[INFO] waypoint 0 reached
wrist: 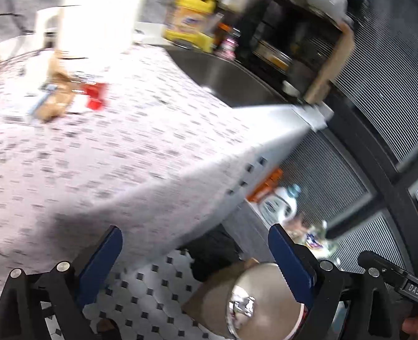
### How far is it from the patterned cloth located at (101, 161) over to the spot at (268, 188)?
Estimated: 839mm.

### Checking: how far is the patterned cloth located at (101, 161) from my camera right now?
Maybe 187mm.

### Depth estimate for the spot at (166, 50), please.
I'd say 510mm.

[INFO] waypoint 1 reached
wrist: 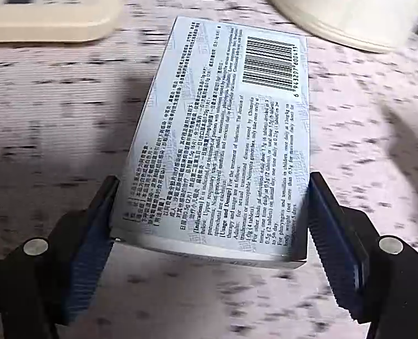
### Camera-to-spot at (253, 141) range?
Somewhere near 119mm.

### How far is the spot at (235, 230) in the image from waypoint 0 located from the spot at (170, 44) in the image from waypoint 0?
The distance is about 1024mm.

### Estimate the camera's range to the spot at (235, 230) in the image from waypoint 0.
The depth is 1123mm.

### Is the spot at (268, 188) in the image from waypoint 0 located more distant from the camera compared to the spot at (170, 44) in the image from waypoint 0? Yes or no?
yes

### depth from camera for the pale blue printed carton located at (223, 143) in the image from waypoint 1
Close to 118mm.

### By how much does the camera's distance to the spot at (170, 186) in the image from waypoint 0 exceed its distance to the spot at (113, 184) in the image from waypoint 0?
That's about 39mm.

